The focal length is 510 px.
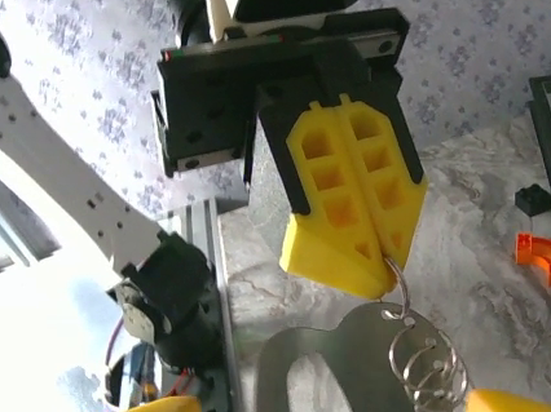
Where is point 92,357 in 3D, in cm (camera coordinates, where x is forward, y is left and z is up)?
(61.0, 21.4, -17.9)

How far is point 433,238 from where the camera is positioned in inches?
23.78

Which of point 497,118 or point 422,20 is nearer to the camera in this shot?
point 422,20

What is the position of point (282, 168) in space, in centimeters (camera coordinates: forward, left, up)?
(16.0, -0.3, 1.2)

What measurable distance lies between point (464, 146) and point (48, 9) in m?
0.586

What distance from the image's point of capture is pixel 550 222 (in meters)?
0.565

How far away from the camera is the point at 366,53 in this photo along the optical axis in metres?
0.203

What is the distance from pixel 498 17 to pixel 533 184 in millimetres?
300

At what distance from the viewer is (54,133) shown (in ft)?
1.517

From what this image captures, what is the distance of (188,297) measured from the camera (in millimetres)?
487

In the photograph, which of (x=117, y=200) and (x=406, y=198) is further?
(x=117, y=200)

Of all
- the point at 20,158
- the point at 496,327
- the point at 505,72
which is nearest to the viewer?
the point at 20,158

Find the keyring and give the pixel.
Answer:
[352,332]

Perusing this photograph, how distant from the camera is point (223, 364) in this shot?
0.532m

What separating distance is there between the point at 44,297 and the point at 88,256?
0.323 metres

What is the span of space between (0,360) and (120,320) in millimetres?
169

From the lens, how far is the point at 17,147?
438mm

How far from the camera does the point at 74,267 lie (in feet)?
2.544
